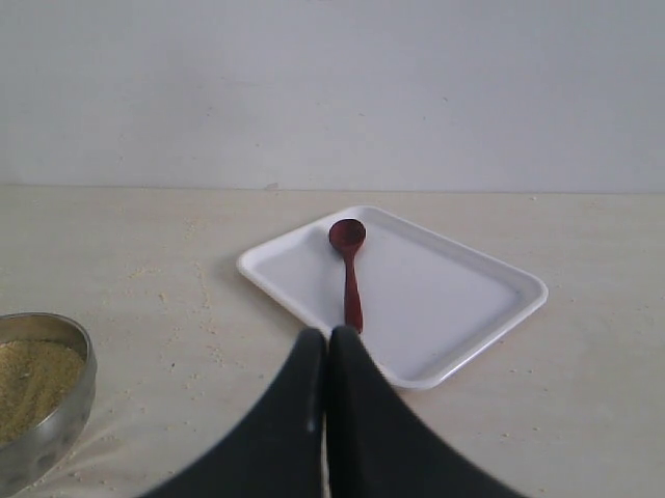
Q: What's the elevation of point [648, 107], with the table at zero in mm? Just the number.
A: 109
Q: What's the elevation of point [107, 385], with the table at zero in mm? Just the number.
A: 0
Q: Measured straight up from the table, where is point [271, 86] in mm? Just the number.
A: 143
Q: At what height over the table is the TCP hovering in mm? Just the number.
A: 204
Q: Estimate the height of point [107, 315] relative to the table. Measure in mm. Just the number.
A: 0
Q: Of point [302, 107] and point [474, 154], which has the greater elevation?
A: point [302, 107]
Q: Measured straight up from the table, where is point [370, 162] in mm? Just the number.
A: 42
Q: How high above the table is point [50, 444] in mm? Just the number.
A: 47
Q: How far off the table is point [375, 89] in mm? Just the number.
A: 137
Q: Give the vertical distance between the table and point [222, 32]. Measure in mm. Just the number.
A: 210
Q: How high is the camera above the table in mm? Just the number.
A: 289
